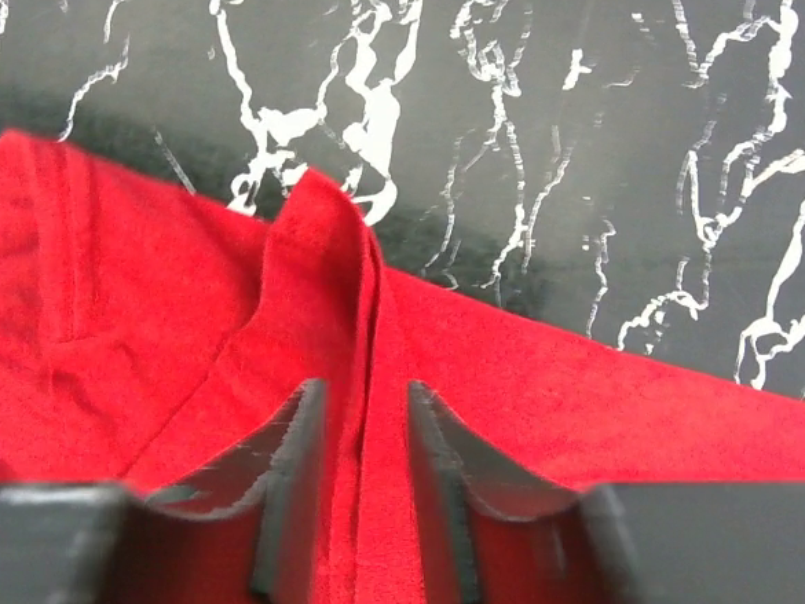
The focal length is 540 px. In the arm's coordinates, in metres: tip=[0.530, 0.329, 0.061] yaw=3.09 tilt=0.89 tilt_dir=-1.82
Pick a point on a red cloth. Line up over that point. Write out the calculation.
Red cloth: pixel (121, 325)
Spot straight below the gripper: (343, 381)
Error right in the picture ≈ -0.068 m
Error up in the picture ≈ 0.020 m
Picture right, in the arm's axes = (cos(yaw), sin(yaw)) = (cos(3.09), sin(3.09)) = (-0.999, 0.052)
Picture up, in the arm's axes = (-sin(yaw), cos(yaw)) = (-0.052, -0.999)
Move = error right · picture right + error up · picture up = -0.068 · (-0.999, 0.052) + 0.020 · (-0.052, -0.999) = (0.067, -0.024) m
Target = tip + move = (0.530, 0.329) + (0.067, -0.024) = (0.597, 0.305) m
Length of the move = √(0.067² + (-0.024)²) = 0.071 m
Lined up already (within 0.02 m)? 0.071 ≥ 0.02, so no
